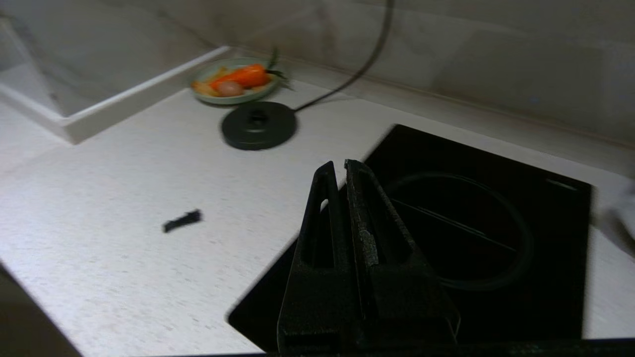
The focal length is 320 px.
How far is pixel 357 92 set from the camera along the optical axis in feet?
2.135

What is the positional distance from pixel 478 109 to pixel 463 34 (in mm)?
133

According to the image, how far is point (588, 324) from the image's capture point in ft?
1.048

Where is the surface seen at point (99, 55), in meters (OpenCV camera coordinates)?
(-0.390, -0.224, 0.568)

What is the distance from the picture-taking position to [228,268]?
37.6 centimetres

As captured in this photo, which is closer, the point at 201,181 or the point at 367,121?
the point at 201,181

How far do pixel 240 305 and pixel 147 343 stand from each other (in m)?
0.095

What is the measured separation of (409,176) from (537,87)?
0.262m

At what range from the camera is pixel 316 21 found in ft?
1.961

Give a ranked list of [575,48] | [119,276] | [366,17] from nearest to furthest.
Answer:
[119,276], [575,48], [366,17]

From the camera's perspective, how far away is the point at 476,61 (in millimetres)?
551

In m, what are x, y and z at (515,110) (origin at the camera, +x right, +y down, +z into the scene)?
(0.340, -0.120, 0.549)

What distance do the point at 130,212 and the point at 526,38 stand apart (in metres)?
0.638

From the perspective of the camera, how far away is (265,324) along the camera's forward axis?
32.6 cm

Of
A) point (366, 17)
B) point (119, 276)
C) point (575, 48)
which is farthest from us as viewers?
point (366, 17)

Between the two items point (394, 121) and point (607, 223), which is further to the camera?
point (394, 121)

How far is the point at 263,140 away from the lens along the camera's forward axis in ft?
1.793

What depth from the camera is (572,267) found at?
365 millimetres

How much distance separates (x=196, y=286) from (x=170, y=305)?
3.1cm

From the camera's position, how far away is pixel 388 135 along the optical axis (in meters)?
0.554

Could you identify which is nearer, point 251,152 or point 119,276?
point 119,276

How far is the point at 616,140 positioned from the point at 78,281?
31.18 inches

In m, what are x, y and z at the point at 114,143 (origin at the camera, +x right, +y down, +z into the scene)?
(-0.362, -0.066, 0.567)
